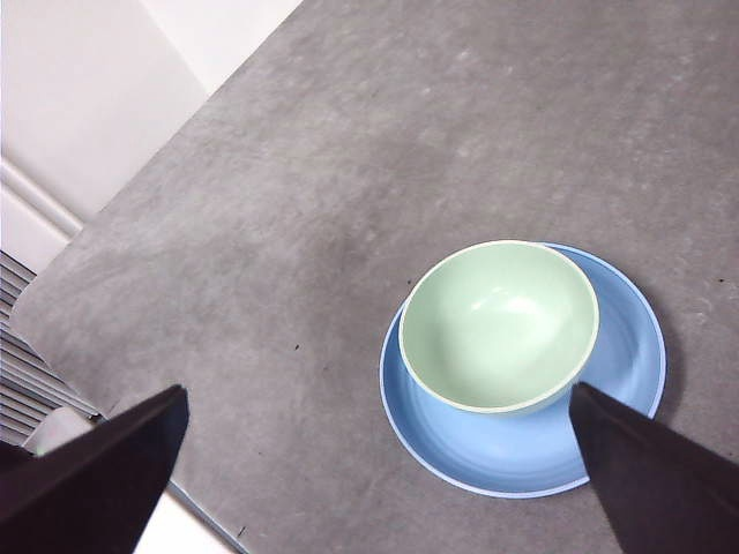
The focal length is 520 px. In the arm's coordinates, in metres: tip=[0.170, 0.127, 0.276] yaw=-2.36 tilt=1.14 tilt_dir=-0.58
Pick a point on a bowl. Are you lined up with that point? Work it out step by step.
Bowl: pixel (500, 327)
Where the gripper would land if lowered vertically: below the picture
Offset right in the picture ≈ -0.005 m
Offset up in the picture ≈ 0.182 m
Picture right, in the arm's axes = (cos(yaw), sin(yaw)) = (cos(-2.36), sin(-2.36)) = (-0.710, -0.704)
Picture up, in the arm's axes = (-sin(yaw), cos(yaw)) = (0.704, -0.710)
Move = offset right · picture right + offset up · picture up = -0.005 · (-0.710, -0.704) + 0.182 · (0.704, -0.710) = (0.132, -0.126) m
Target = tip + move = (0.170, 0.127) + (0.132, -0.126) = (0.302, 0.001) m
Distance to move = √(0.132² + (-0.126)²) = 0.182 m
Lined up (within 0.02 m)? 0.182 ≥ 0.02, so no
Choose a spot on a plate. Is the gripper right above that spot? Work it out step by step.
Plate: pixel (624, 364)
Where the gripper would land if lowered vertically: below the picture
Offset right in the picture ≈ 0.072 m
Offset up in the picture ≈ 0.135 m
Picture right, in the arm's axes = (cos(yaw), sin(yaw)) = (cos(-2.36), sin(-2.36)) = (-0.710, -0.704)
Picture up, in the arm's axes = (-sin(yaw), cos(yaw)) = (0.704, -0.710)
Move = offset right · picture right + offset up · picture up = 0.072 · (-0.710, -0.704) + 0.135 · (0.704, -0.710) = (0.044, -0.147) m
Target = tip + move = (0.170, 0.127) + (0.044, -0.147) = (0.214, -0.020) m
Distance to move = √(0.044² + (-0.147)²) = 0.153 m
Lined up (within 0.02 m)? 0.153 ≥ 0.02, so no
